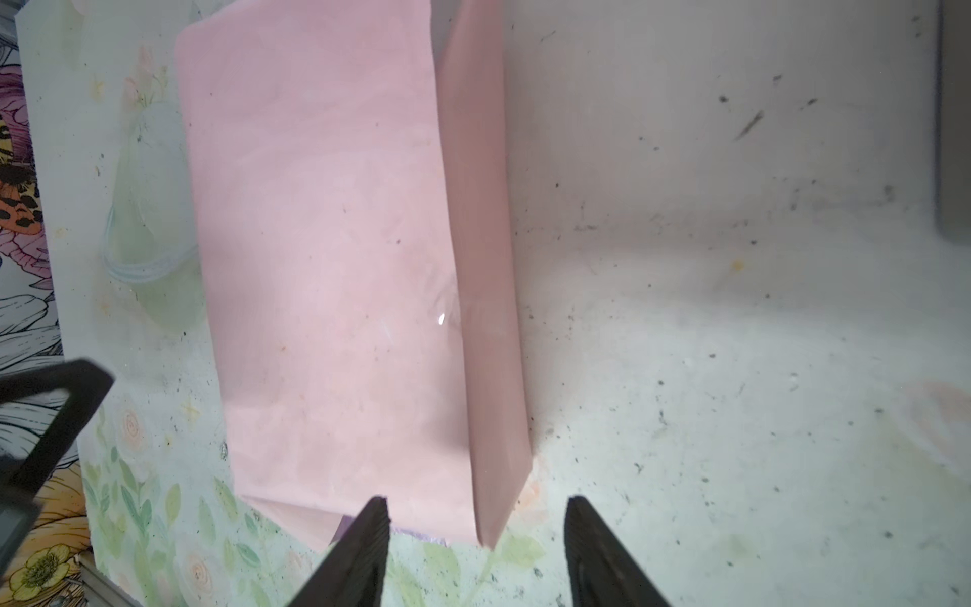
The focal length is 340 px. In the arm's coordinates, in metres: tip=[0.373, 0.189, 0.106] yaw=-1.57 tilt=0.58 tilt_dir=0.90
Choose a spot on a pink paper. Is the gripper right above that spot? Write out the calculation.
Pink paper: pixel (365, 372)
Going straight down, the gripper lands at: (554, 403)
Offset right in the image ≈ -0.052 m
Offset up in the image ≈ 0.029 m
Image right, in the arm's axes = (cos(yaw), sin(yaw)) = (cos(-1.57), sin(-1.57)) = (0.001, -1.000)
Image up, in the arm's axes = (-sin(yaw), cos(yaw)) = (1.000, 0.001)
Move = offset right · image right + offset up · image up = -0.052 · (0.001, -1.000) + 0.029 · (1.000, 0.001) = (0.029, 0.052) m
Target = tip + move = (0.373, 0.189) + (0.029, 0.052) = (0.402, 0.241) m
Length of the move = √(0.029² + 0.052²) = 0.060 m
Lined up (within 0.02 m)? 0.060 ≥ 0.02, so no
